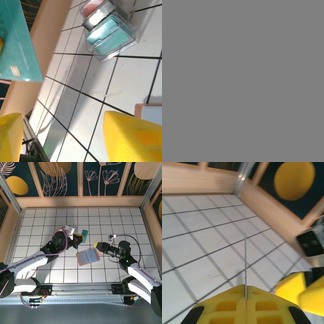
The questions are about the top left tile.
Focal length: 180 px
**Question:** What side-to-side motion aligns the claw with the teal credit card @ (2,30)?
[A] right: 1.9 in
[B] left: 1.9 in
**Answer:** B

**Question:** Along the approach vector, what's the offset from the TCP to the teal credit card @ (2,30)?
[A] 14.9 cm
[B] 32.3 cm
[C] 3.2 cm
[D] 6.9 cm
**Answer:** D

